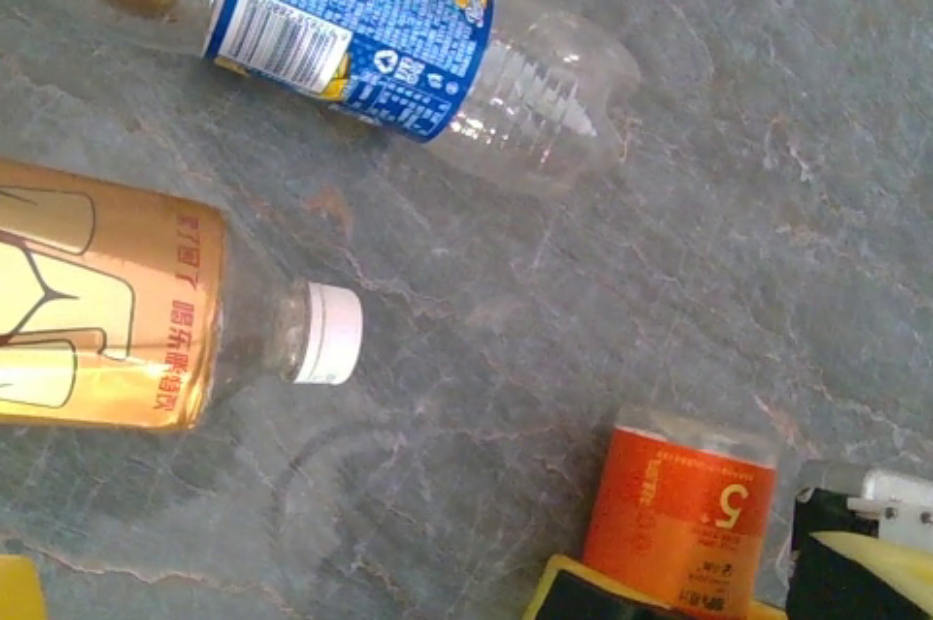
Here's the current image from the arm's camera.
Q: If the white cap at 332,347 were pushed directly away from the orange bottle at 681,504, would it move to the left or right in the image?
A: left
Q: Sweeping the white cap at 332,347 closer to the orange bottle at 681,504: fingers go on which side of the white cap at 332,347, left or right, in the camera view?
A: left
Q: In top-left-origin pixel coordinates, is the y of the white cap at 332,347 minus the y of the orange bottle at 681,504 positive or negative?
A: negative
